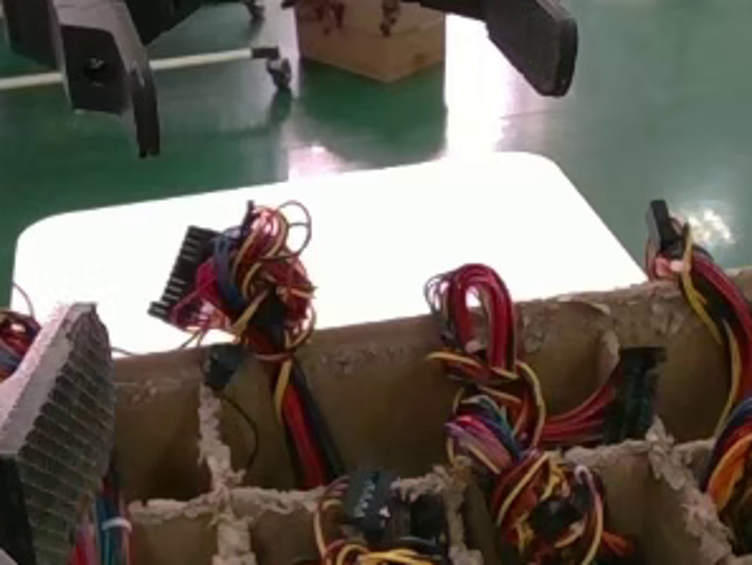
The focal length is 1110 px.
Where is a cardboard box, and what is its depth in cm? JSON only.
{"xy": [376, 36], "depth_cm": 295.3}
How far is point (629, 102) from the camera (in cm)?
297.9
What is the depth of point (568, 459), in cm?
44.5
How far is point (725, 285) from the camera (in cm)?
51.9
